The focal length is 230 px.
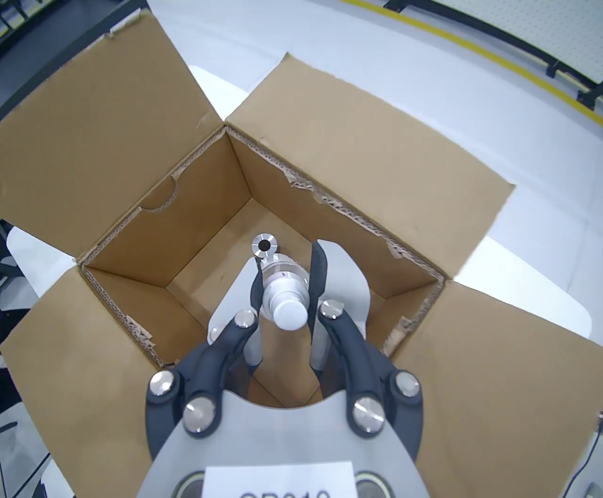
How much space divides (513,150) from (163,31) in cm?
174.6

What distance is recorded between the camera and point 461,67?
1.387 m

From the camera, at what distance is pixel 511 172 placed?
1158 mm

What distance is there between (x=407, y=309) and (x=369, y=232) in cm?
8.6

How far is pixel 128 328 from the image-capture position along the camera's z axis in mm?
211

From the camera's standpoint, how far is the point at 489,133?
4.057 ft

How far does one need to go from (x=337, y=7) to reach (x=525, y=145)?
168.9cm

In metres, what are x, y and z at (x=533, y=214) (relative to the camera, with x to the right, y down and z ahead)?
(1.228, -0.187, 1.085)

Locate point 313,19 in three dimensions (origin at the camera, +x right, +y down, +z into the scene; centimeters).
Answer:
(14.0, -174.1, 157.5)

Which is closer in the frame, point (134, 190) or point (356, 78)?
point (134, 190)

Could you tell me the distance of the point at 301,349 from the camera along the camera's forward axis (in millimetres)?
336

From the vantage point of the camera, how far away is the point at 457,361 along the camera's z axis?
174 mm

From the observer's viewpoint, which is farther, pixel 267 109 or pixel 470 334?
pixel 267 109

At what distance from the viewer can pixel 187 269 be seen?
0.380 meters

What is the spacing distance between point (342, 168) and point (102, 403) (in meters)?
0.305

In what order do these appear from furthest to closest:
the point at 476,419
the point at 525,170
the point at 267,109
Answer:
1. the point at 525,170
2. the point at 267,109
3. the point at 476,419

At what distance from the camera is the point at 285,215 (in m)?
0.369

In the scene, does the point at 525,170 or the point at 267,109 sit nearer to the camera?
the point at 267,109

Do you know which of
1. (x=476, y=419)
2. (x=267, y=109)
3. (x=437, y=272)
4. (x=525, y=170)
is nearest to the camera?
(x=476, y=419)

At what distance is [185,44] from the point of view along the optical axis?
1.531m

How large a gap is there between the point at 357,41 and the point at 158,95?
1910mm

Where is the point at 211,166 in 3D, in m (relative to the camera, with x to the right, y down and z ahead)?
(-0.111, -0.110, 0.296)

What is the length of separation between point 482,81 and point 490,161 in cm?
65.3
